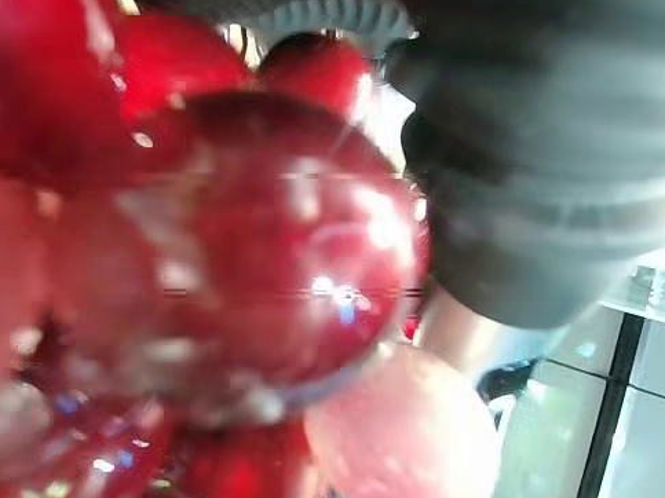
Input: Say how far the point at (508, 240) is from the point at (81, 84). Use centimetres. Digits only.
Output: 5.9
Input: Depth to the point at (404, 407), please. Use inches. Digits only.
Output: 2.7
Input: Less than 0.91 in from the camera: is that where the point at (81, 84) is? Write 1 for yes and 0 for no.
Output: 0
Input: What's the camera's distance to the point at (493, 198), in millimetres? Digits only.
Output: 64
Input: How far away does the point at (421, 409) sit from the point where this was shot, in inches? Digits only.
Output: 2.7
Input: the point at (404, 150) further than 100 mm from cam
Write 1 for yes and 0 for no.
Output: 0
